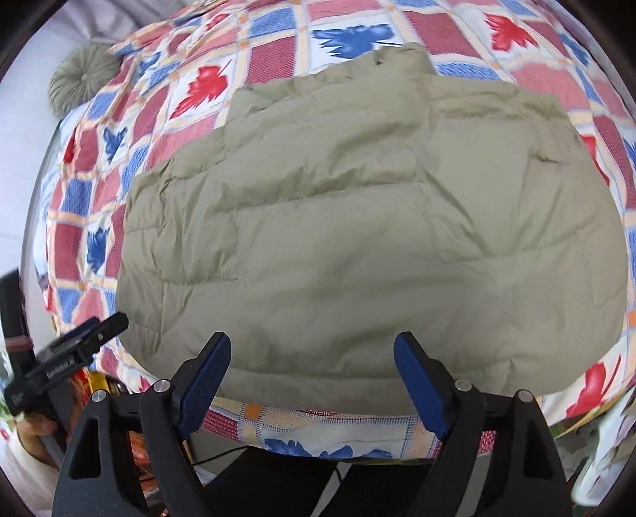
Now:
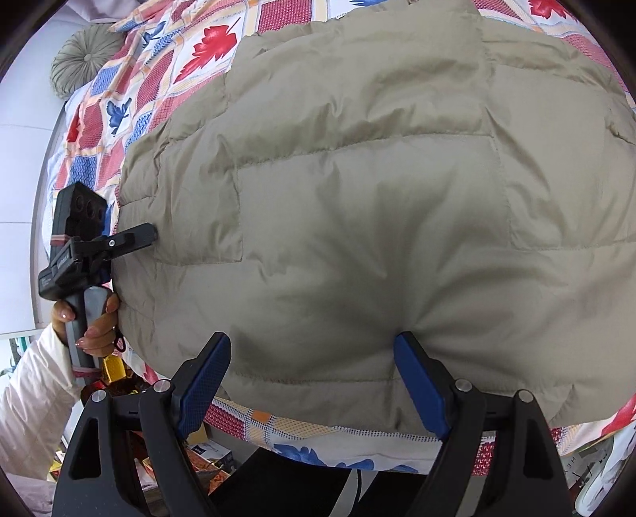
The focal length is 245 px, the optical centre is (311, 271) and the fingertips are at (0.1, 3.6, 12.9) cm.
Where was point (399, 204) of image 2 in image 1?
[352, 237]
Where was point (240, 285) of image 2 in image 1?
[238, 298]
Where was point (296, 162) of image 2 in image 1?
[280, 207]
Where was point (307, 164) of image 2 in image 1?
[288, 208]
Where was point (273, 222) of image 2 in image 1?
[264, 251]
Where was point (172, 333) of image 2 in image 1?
[177, 341]
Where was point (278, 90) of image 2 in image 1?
[267, 151]
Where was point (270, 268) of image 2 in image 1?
[262, 284]
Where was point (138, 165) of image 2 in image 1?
[143, 197]
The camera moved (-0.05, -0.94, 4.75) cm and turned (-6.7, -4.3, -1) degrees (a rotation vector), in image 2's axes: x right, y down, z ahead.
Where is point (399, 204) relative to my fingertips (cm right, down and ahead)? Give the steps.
Same point in image 1: (352, 237)
Lens distortion: too large to triangulate
Depth ≈ 9.5 cm
Right of the camera ≈ 3.7 cm
Down from the camera ≈ -2.8 cm
From the fingertips = (right, down, depth) − fingertips = (3.7, -2.8, 9.5) − (0.1, 3.6, 12.9) = (3.6, -6.4, -3.4) cm
If I closed now, would that point be between the fingertips? no
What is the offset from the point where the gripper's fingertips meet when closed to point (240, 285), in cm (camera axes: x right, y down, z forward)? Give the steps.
Same point in image 1: (238, 298)
Lens distortion: too large to triangulate
Depth ≈ 13.8 cm
Right of the camera = (x − centre x) × depth ÷ focal length = (240 − 311) × 13.8 ÷ 245 = -4.0 cm
Down from the camera = (y − centre y) × depth ÷ focal length = (285 − 271) × 13.8 ÷ 245 = 0.8 cm
From the fingertips = (right, down, depth) − fingertips = (-4.0, 0.8, 13.8) − (0.1, 3.6, 12.9) = (-4.1, -2.8, 0.9) cm
If I closed now, would that point be between the fingertips? no
